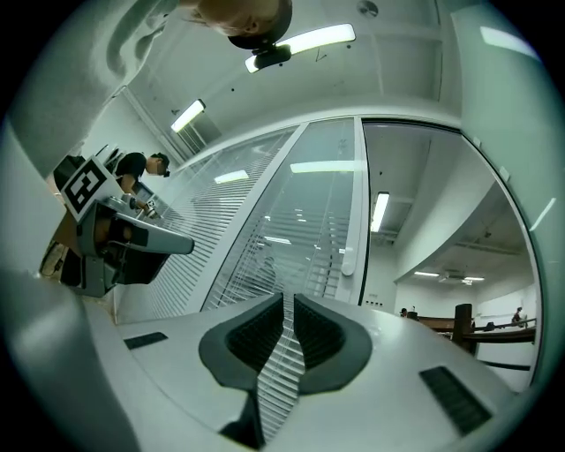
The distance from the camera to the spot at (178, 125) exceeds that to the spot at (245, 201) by 1.26 meters.
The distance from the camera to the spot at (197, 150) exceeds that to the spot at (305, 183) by 2.35 meters.
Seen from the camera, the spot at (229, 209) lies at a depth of 0.63 meters.
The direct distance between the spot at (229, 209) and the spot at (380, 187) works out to 2.82 meters.
